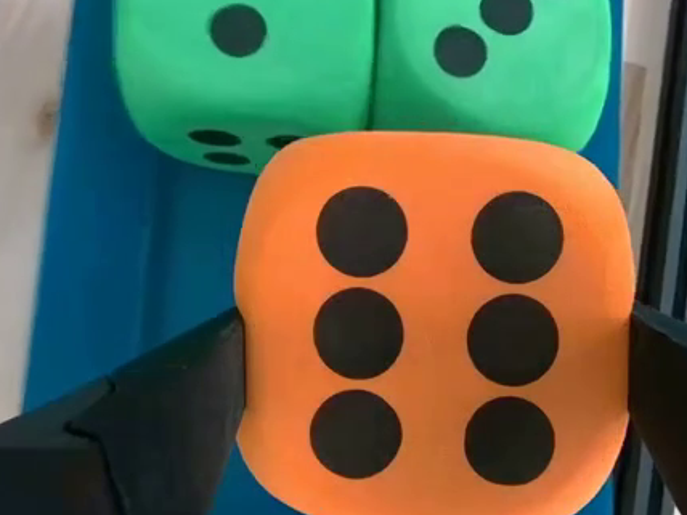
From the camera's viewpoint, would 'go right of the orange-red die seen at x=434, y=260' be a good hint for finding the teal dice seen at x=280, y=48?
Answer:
no
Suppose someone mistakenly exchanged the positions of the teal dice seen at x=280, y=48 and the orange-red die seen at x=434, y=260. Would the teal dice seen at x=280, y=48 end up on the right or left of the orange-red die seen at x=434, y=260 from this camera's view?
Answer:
right
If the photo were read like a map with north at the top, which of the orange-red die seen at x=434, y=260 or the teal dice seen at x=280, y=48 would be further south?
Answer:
the orange-red die
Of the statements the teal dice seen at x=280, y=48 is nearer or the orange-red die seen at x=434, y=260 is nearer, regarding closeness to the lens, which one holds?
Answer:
the orange-red die is nearer
